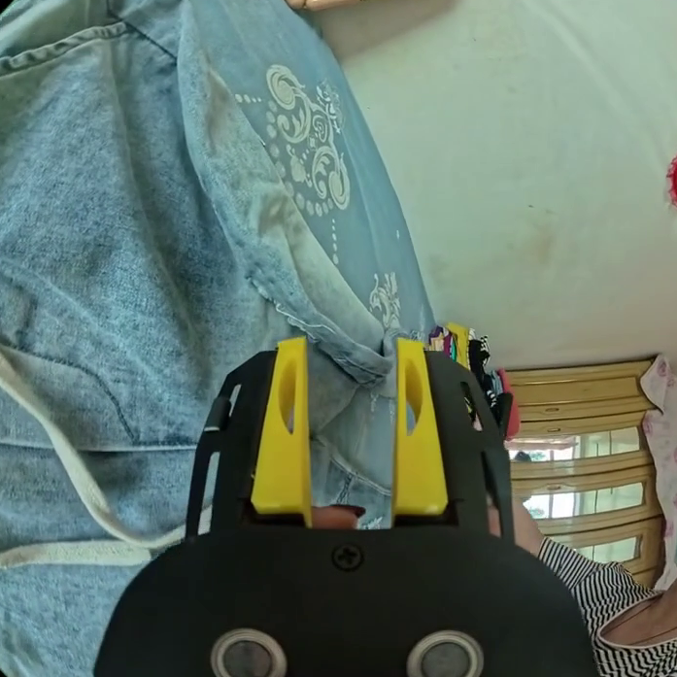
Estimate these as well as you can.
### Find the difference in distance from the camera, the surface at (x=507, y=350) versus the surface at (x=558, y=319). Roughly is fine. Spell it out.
thirty-six centimetres

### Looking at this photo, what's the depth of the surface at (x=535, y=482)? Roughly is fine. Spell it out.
one hundred thirty-three centimetres

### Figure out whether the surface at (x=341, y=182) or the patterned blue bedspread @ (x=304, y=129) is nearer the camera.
the patterned blue bedspread @ (x=304, y=129)

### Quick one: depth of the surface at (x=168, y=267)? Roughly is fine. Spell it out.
fifteen centimetres

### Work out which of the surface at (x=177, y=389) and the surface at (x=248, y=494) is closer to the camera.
the surface at (x=248, y=494)

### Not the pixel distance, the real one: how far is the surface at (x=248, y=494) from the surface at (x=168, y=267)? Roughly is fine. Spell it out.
fifteen centimetres

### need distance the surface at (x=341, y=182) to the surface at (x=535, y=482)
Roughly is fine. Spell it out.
one hundred ninety-seven centimetres

